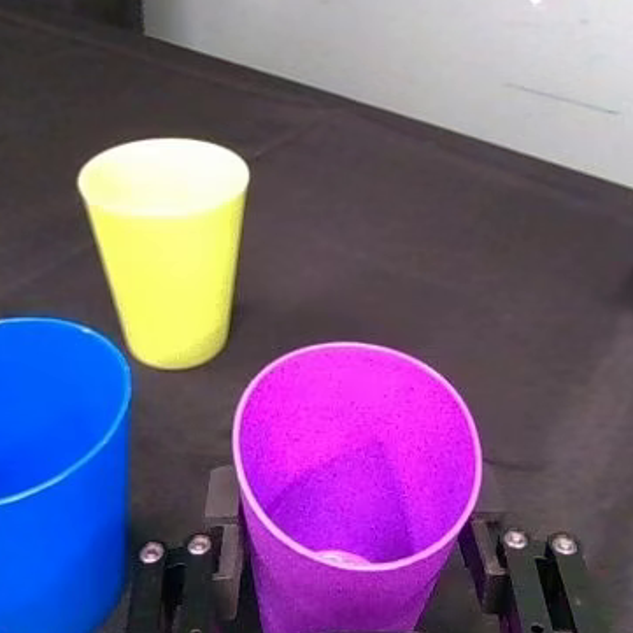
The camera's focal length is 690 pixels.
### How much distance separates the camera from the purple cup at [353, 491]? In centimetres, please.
About 19.7 cm from the camera.

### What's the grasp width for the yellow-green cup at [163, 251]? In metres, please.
I'd say 0.054 m.

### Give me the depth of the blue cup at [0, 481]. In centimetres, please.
Close to 21.2 cm.

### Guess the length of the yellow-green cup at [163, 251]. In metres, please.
Around 0.096 m, longest side.

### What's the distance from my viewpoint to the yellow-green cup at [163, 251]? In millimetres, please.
Around 250 mm.

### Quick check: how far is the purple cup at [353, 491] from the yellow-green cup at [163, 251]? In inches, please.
approx 4.3 in

